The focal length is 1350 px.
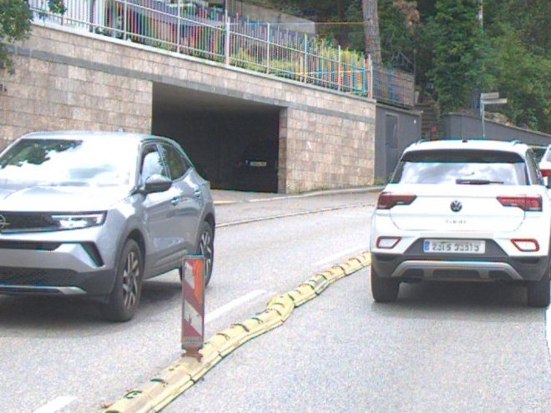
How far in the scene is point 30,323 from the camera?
11.3 meters

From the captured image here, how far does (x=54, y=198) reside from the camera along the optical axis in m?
11.6

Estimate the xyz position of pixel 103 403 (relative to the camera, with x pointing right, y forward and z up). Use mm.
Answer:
(-1000, 8034, -1090)

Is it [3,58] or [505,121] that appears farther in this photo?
[505,121]

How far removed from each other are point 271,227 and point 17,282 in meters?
12.4

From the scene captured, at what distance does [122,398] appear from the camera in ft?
26.9

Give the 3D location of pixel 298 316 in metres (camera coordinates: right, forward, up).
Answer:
(0.21, 12.09, -0.94)

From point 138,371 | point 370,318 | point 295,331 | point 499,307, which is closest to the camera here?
point 138,371

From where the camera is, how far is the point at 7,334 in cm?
1070

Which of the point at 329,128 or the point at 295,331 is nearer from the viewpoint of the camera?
the point at 295,331

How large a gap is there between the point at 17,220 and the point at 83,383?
312 cm

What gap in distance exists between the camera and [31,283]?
450 inches

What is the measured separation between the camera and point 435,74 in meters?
46.3

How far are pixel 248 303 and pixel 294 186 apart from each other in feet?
73.8

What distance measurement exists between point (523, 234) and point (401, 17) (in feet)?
123

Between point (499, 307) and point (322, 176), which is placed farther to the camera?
point (322, 176)

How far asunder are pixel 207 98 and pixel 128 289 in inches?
869

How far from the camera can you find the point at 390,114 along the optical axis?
41067 millimetres

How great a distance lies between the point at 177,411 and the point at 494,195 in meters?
5.17

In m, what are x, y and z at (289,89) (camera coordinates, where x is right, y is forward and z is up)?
(0.37, 34.99, 2.89)

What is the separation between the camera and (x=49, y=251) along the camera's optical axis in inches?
450

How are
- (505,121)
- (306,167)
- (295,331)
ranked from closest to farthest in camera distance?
(295,331) → (306,167) → (505,121)

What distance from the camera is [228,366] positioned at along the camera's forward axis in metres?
9.51
